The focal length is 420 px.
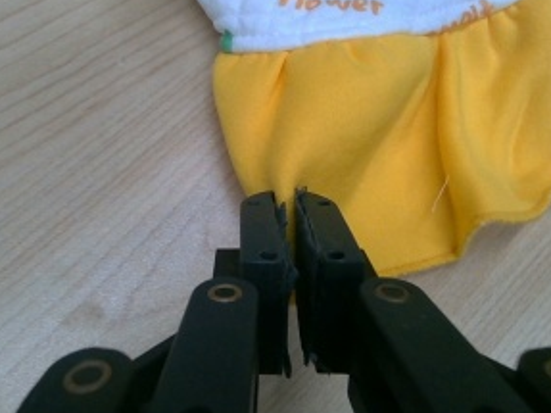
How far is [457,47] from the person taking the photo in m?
0.128

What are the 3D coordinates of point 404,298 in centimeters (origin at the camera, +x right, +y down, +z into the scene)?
(2.1, 1.5, 7.2)

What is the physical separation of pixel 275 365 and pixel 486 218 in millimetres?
63

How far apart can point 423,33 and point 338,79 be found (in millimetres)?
39

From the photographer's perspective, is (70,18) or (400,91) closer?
(400,91)

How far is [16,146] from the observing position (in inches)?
4.60

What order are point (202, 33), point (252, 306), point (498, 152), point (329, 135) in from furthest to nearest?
point (202, 33), point (498, 152), point (329, 135), point (252, 306)

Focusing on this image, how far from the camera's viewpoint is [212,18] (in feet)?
0.429

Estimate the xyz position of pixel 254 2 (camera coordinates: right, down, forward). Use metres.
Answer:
(-0.006, -0.058, 0.117)

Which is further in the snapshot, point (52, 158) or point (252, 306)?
point (52, 158)

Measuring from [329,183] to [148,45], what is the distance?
81mm

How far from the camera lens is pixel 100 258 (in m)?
0.112

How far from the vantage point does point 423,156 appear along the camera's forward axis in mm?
116

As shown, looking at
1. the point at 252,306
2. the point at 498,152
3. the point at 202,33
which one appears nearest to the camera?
the point at 252,306

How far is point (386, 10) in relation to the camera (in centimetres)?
12.4

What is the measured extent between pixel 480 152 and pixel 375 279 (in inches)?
2.40

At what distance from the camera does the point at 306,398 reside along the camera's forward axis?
0.111m

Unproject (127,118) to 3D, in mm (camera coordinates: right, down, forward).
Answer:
(-46, -28, 127)

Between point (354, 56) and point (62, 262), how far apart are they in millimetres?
96

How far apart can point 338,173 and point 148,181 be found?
0.056 metres

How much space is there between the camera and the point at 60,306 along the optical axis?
0.106m

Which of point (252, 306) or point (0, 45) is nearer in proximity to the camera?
point (252, 306)

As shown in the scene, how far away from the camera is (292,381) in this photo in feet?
0.366
